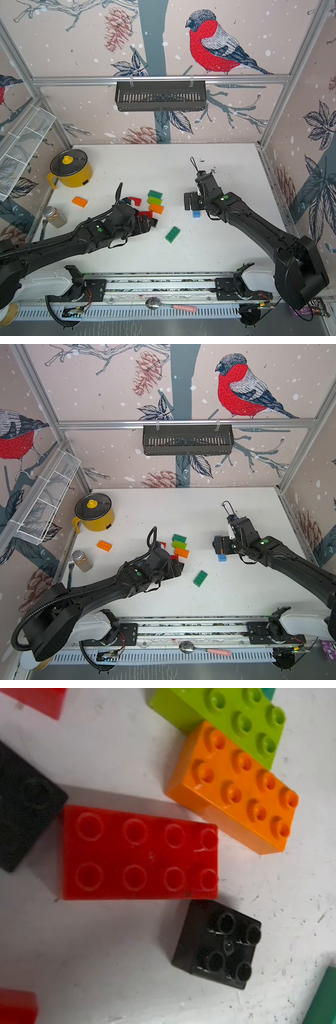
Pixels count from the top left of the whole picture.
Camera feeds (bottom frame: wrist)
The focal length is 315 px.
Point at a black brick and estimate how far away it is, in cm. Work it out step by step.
Pixel: (218, 945)
Opposite edges: (182, 931), (253, 954)
Apparent span = sqrt((253 - 182)**2 + (954 - 931)**2) = 75 px
Actual span ~ 3.5 cm
Depth = focal length * actual span / apparent span = 315 * 3.5 / 75 = 14.7 cm
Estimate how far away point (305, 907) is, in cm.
19.8
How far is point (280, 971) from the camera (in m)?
0.186
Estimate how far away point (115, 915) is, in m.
0.136
